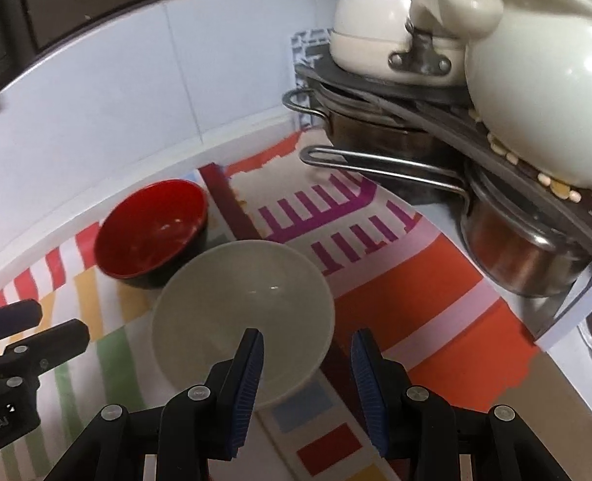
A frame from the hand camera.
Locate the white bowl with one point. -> (243, 310)
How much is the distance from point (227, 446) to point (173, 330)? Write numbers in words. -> six inches
